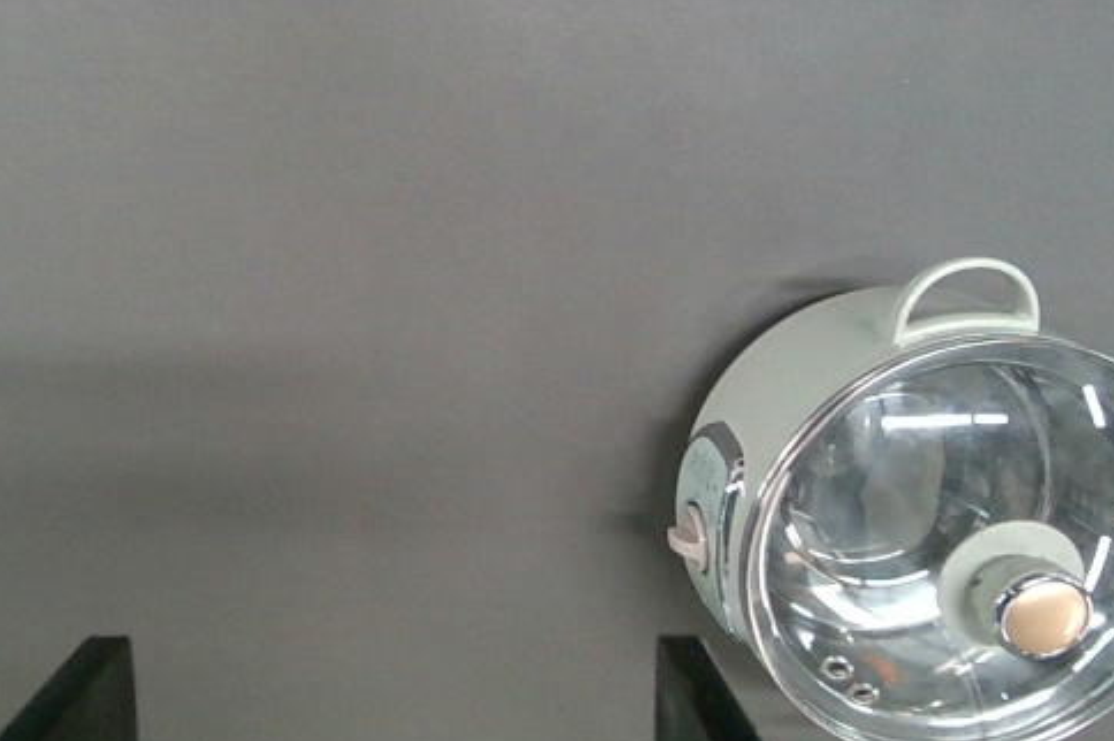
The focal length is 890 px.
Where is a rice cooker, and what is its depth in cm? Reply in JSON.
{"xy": [924, 493], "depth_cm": 54.8}
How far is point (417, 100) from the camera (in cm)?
53.0
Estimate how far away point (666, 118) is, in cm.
53.1
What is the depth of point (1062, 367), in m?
0.456
